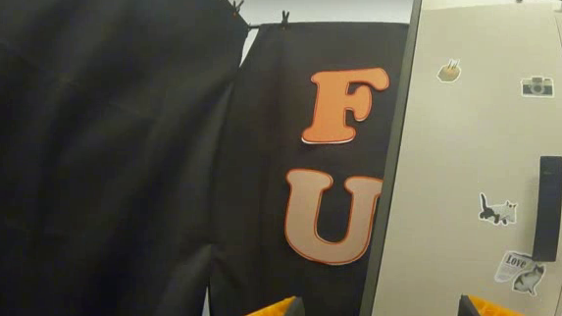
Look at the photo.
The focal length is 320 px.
- the depth at the tall pale-grey two-door cabinet at x=521, y=202 in cm? Reply in plain English.
- Maybe 28.9 centimetres.
- What distance is point x=318, y=169 from the camera at in cm? Reply in plain English.
- Roughly 100.7 centimetres.
- Let me know the depth of point x=359, y=156. (in cm) Reply in plain English.
- It's about 95.7 centimetres away.
- From the camera, how far is point x=360, y=273 in cm? Reply in plain English.
- It's roughly 88.3 centimetres from the lens.
- Give me the range from the camera to point x=219, y=7. (in cm) Reply in plain English.
- Point x=219, y=7 sits about 105.6 centimetres away.
- Range to point x=246, y=23 in cm? Reply in plain English.
- About 128.1 centimetres.
- How far from point x=282, y=250 is the tall pale-grey two-door cabinet at x=521, y=202 in cm? Reply in plain English.
- The distance is about 81.8 centimetres.
- Camera distance of point x=282, y=250 in cm? Reply in plain English.
- The camera is 100.2 centimetres from point x=282, y=250.
